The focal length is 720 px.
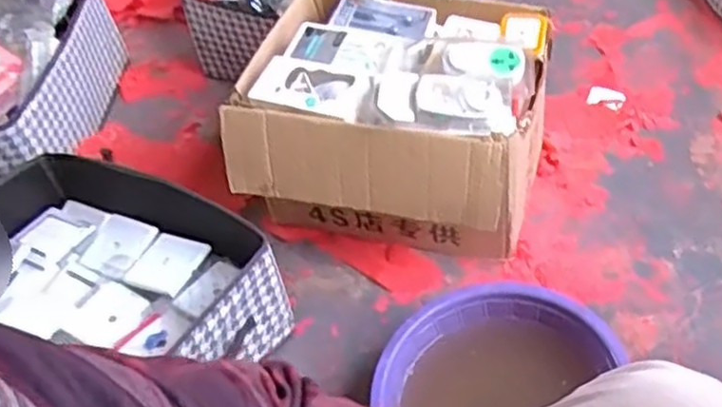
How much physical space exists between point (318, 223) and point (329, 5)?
1.081ft

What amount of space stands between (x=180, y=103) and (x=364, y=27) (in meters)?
0.540

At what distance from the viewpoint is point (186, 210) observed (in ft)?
3.475

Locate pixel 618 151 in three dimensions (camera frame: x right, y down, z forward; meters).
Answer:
(0.441, -0.088, 1.186)

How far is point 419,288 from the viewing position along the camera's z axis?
41.86 inches

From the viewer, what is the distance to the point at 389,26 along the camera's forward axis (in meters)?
1.035

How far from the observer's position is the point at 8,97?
1325 millimetres

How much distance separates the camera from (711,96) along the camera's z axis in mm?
1229

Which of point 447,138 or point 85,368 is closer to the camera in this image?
point 85,368

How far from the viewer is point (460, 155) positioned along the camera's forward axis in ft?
2.855

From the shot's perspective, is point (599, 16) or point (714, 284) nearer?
point (714, 284)

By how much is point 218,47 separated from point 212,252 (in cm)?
55.9

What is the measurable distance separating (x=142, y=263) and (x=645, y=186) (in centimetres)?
77.6

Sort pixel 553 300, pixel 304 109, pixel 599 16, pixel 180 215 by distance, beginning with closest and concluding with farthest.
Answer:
pixel 553 300, pixel 304 109, pixel 180 215, pixel 599 16

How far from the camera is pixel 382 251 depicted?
1.134 m

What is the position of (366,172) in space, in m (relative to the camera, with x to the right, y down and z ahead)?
(0.008, -0.040, 0.934)

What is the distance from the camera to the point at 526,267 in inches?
41.20

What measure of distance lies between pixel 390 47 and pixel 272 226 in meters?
0.361

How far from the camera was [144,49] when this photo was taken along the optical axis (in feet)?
5.482

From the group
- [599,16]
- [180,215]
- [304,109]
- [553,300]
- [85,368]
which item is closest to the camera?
[85,368]

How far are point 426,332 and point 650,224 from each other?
419 millimetres

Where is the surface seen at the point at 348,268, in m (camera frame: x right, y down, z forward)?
(-0.017, 0.098, 1.106)

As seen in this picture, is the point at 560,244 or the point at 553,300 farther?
the point at 560,244
